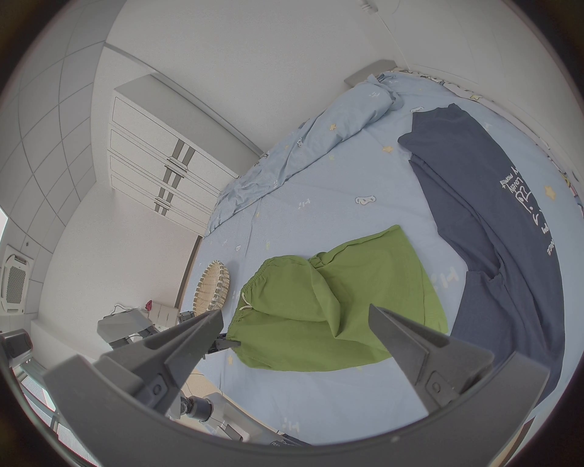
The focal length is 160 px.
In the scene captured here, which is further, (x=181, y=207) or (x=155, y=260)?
(x=155, y=260)

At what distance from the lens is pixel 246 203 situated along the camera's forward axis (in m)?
0.928

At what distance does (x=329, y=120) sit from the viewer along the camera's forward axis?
585 millimetres

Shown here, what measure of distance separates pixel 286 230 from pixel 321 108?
54.54 inches

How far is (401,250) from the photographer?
0.786 ft

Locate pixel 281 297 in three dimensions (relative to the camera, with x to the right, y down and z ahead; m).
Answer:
(-0.025, 0.154, 0.365)

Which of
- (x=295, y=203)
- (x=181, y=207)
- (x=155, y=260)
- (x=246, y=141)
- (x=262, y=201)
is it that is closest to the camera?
(x=295, y=203)

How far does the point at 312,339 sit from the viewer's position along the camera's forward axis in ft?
0.923

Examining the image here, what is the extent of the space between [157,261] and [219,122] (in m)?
2.921

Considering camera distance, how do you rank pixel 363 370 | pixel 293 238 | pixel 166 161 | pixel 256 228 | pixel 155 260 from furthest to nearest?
pixel 155 260 → pixel 166 161 → pixel 256 228 → pixel 293 238 → pixel 363 370

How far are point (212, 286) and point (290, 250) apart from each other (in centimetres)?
52.8

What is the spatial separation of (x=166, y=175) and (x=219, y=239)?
3.772ft

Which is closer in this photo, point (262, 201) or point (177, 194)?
point (262, 201)

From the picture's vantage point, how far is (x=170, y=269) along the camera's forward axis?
109.99 inches

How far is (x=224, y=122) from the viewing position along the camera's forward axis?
1.369m

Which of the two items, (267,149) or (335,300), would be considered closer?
(335,300)

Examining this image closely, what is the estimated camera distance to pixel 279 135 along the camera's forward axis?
152.5 centimetres

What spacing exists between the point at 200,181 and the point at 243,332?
158.6 cm

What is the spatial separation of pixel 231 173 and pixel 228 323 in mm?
1302

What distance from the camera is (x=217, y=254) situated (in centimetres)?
92.8

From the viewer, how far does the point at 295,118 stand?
1.345 metres

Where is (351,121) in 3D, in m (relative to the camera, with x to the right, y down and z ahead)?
(0.235, -0.443, 0.514)

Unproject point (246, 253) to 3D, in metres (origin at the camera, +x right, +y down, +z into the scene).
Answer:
(-0.198, 0.083, 0.671)
